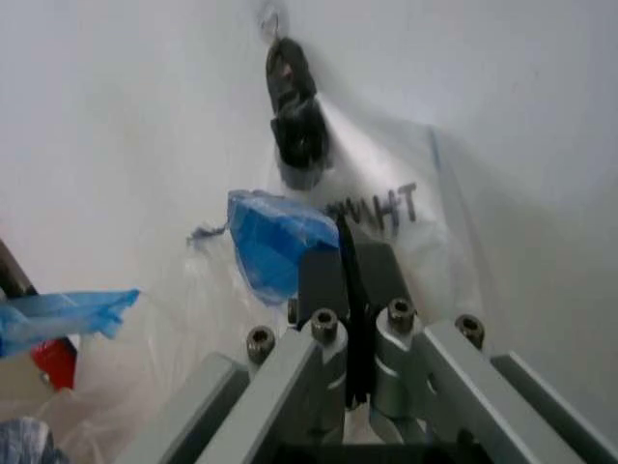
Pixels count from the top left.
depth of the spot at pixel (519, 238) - 36.3 cm
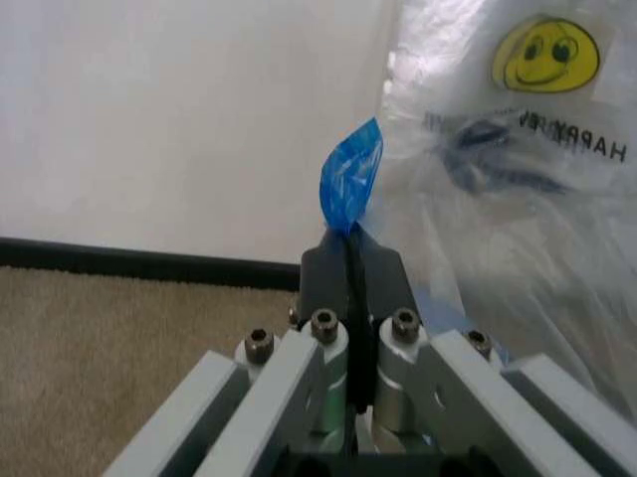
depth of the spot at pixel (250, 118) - 41.4 cm
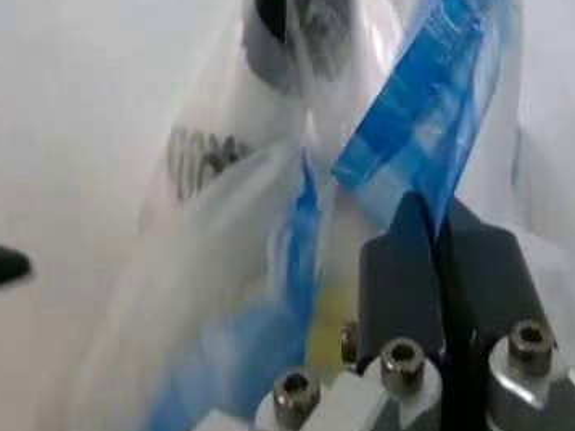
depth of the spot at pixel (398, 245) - 11.6 cm
